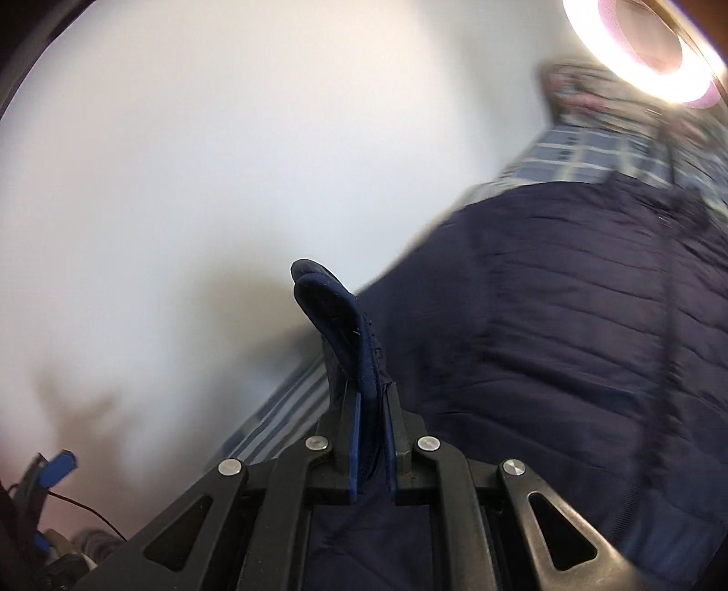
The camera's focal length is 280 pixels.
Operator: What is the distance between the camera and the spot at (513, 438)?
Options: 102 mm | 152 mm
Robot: 152 mm
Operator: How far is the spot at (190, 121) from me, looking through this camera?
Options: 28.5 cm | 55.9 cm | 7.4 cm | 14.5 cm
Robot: 14.5 cm
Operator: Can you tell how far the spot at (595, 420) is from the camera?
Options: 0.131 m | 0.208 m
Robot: 0.131 m
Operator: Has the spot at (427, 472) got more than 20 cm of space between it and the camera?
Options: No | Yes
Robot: No
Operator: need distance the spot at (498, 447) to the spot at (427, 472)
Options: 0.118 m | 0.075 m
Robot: 0.118 m
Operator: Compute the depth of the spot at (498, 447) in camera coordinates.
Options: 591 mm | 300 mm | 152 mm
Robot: 152 mm
